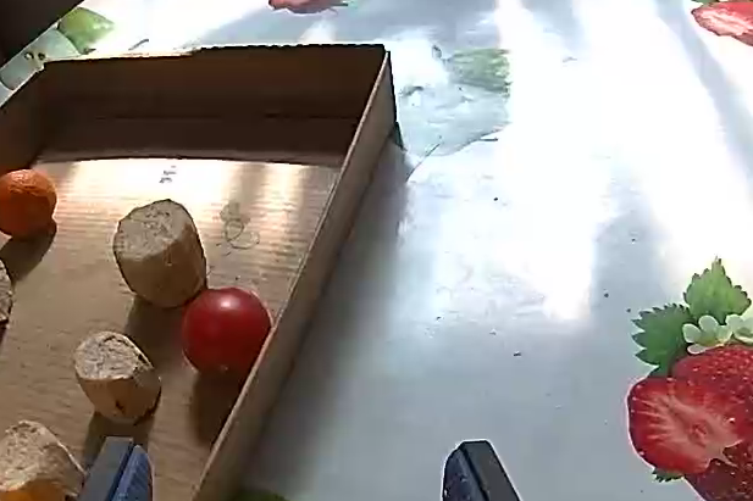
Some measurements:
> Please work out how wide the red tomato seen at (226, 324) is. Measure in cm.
I'd put it at 2.8 centimeters.
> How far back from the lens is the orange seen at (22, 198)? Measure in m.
I'd say 0.315 meters.
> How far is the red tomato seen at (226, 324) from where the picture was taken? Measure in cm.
Approximately 23.3 centimeters.
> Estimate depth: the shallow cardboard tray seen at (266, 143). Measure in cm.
I'd say 33.8 centimeters.
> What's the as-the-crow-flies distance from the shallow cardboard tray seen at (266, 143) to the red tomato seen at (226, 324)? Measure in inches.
Somewhere around 5.1 inches.
